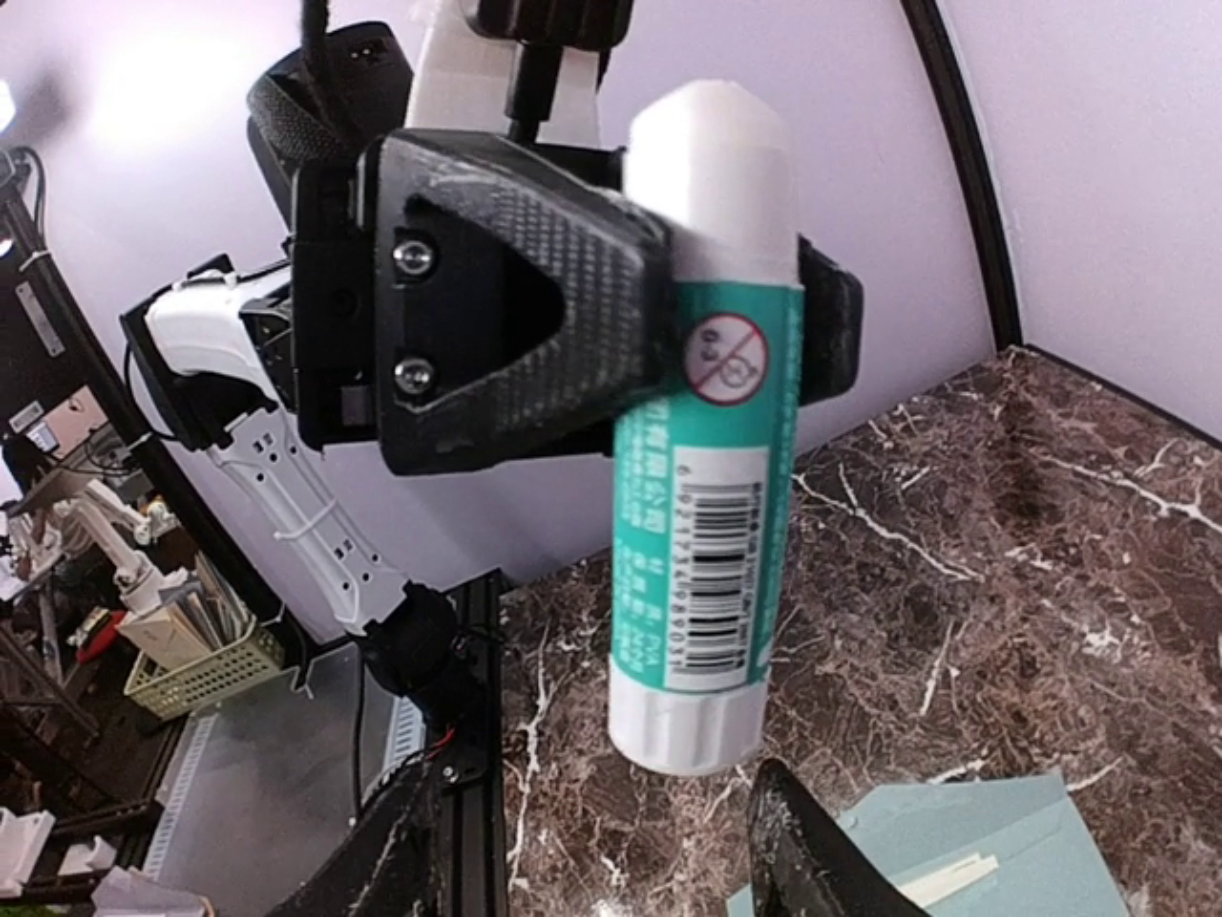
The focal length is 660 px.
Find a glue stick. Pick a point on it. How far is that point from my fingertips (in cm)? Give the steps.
Where the fingertips would meet: at (595, 792), depth ≈ 9.4 cm
Glue stick: at (701, 449), depth ≈ 7.2 cm
Ahead = object depth - fingertip depth = 7.2 - 9.4 = -2.2 cm
Right of the fingertips ≈ 1.2 cm
Down from the fingertips ≈ -5.3 cm
Total distance = √(ahead² + right² + down²) = √((-2.2)² + 1.2² + (-5.3)²) = 5.9 cm
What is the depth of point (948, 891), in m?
0.28
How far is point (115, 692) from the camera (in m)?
2.76
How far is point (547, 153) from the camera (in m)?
0.13
